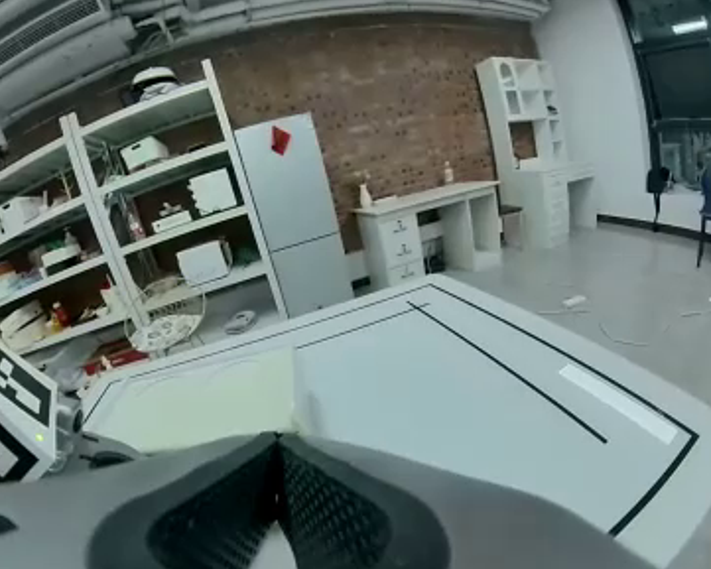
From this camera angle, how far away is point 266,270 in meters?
1.937

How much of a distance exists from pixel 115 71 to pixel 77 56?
0.421 metres

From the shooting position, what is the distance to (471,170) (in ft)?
10.219

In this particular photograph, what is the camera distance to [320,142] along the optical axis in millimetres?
2500

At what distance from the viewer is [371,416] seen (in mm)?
343

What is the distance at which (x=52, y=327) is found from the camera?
153.2 centimetres

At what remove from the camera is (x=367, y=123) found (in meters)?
2.606

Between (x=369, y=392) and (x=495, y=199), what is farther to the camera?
(x=495, y=199)

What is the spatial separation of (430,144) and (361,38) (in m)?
1.202

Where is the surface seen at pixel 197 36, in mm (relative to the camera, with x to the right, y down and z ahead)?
(-1122, -2006, 1745)

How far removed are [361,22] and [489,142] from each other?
5.867 ft

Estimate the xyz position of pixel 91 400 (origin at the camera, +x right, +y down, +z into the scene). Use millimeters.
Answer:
(-494, 228, 404)

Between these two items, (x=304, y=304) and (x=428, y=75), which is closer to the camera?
(x=304, y=304)

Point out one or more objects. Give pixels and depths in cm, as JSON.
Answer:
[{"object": "exposed brick wall", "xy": [400, 93], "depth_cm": 264.4}]

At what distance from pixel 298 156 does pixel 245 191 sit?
17.10 inches

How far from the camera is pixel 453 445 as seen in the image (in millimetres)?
279

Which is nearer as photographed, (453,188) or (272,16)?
(272,16)

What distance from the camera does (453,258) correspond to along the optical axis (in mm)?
2923
